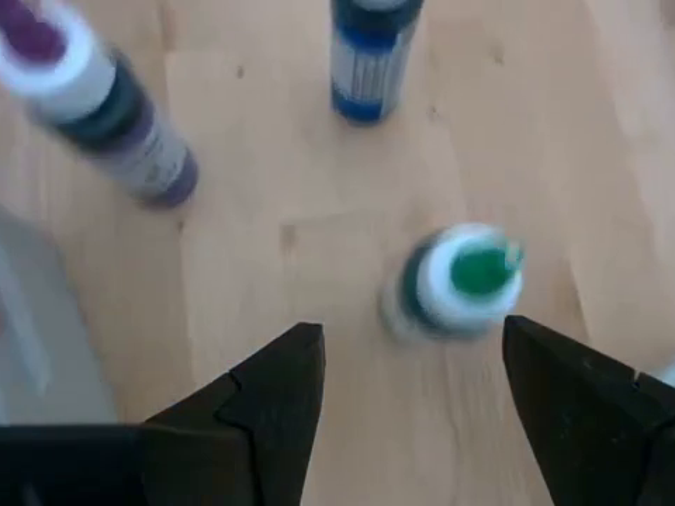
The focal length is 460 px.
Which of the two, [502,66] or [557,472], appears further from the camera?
[502,66]

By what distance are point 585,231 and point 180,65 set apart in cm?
21.8

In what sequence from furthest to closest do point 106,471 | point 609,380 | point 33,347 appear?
point 33,347
point 609,380
point 106,471

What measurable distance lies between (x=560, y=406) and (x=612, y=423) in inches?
0.57

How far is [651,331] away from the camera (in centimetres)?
20.6

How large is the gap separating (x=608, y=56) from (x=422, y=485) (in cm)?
23.8

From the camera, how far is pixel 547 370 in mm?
81

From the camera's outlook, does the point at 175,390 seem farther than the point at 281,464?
Yes

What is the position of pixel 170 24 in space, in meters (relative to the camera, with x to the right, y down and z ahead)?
(-0.084, -0.116, 0.238)

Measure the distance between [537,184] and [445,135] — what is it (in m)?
0.05

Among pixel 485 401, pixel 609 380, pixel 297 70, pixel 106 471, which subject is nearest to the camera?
pixel 106 471

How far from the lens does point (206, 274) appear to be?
0.21 m

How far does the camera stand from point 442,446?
0.20 m

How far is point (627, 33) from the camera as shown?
0.24 m

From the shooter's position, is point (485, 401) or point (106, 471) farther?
point (485, 401)

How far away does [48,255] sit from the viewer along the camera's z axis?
0.21 meters

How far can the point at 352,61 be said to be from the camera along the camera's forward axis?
0.591 ft

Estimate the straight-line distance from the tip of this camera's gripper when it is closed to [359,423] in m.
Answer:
0.11

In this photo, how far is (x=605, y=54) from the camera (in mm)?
235

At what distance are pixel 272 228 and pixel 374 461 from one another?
0.375 ft

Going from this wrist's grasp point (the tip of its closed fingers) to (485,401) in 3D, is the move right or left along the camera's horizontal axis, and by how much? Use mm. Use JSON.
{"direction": "right", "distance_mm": 48}

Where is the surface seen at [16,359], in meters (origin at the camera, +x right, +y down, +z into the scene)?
(-0.104, 0.034, 0.155)

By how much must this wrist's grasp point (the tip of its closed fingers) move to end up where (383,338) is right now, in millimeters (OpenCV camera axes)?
(2, 20, 99)

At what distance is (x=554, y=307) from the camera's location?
0.21 meters

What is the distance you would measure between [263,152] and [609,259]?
17.7 centimetres

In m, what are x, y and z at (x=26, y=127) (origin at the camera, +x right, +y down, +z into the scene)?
(-0.147, -0.060, 0.227)

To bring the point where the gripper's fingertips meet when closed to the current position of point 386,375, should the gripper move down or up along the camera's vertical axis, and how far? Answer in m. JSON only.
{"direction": "down", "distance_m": 0.036}
